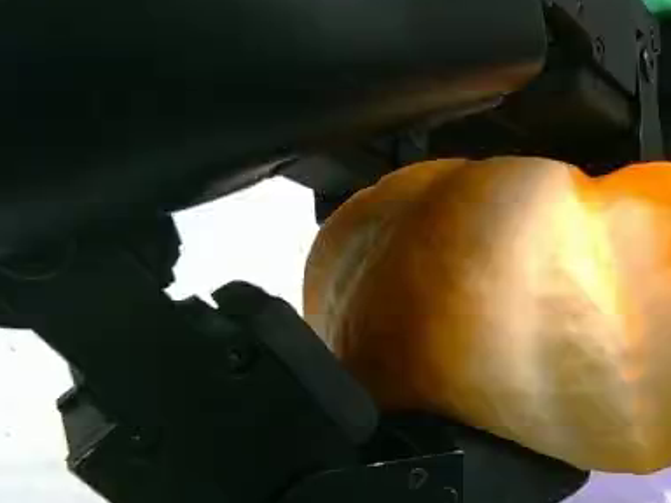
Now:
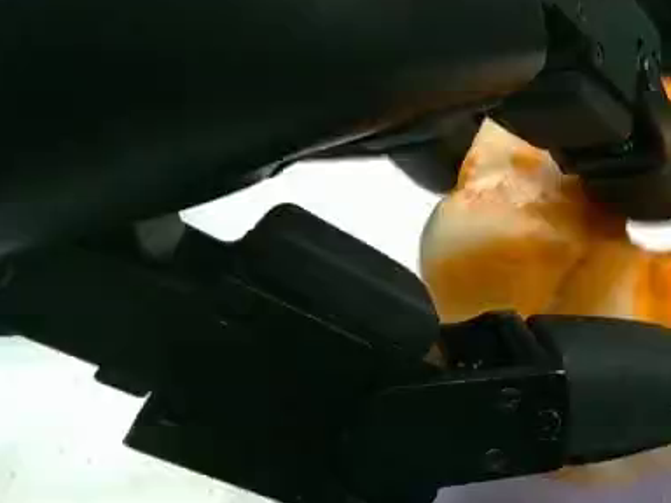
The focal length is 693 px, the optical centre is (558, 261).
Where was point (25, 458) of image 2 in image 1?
out of view
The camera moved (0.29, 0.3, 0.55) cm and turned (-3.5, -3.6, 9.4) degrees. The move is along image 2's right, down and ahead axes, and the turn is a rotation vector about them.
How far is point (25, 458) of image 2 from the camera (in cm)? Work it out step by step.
In image 1: out of view, so can't triangulate
Depth by eye ~ 23.5 cm
